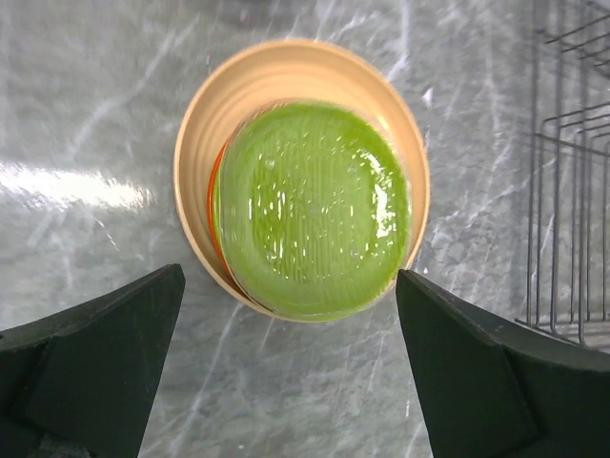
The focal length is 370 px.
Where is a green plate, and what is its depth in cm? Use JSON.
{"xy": [312, 204], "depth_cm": 25.9}
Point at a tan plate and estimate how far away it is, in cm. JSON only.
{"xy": [293, 69], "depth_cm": 27.2}
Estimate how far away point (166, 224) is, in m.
0.25
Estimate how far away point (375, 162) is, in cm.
27.6
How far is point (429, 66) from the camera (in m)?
0.35
